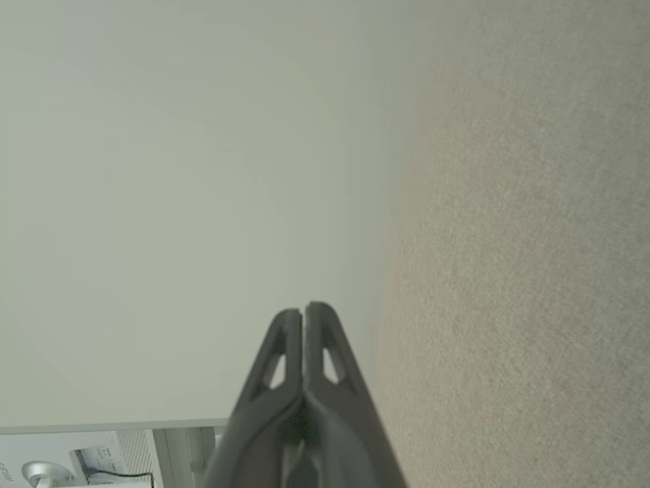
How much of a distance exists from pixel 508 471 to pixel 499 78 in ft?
0.681

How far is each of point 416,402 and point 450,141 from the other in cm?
21.7

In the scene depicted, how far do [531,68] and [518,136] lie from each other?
3.0cm

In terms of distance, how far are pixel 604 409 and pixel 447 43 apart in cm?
25.8

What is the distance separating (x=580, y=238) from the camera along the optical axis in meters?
0.204

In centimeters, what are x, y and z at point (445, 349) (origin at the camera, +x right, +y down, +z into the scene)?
(8.2, 7.3, 34.6)

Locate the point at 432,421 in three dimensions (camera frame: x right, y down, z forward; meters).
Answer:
(0.082, 0.136, 0.382)

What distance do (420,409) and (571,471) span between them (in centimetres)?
20.4

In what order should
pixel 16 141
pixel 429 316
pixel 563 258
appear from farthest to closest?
pixel 16 141 > pixel 429 316 > pixel 563 258

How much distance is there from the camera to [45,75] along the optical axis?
54.1cm

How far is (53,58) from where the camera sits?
535 mm

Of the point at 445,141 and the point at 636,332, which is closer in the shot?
the point at 636,332

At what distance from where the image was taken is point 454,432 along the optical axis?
333 millimetres

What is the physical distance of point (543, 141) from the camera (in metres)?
0.230

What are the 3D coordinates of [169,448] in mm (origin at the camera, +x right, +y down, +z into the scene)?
(-358, 469, 1103)

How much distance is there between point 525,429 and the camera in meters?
0.244

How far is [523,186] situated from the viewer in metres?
0.245

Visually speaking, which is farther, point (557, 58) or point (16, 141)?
point (16, 141)

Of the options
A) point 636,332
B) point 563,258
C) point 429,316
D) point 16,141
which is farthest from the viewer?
point 16,141

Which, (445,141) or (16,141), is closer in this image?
(445,141)

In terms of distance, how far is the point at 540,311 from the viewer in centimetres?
23.0

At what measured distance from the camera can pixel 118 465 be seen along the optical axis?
1.237 metres

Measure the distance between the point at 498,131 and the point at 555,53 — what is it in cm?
5.5
